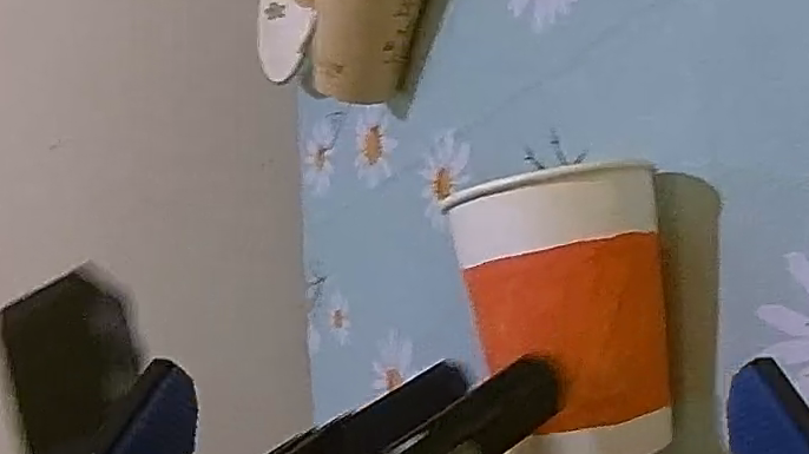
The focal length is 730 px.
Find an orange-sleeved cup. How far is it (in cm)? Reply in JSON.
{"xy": [559, 254], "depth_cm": 20.8}
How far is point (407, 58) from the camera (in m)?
0.431
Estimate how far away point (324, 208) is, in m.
0.558
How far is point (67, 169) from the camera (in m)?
0.756
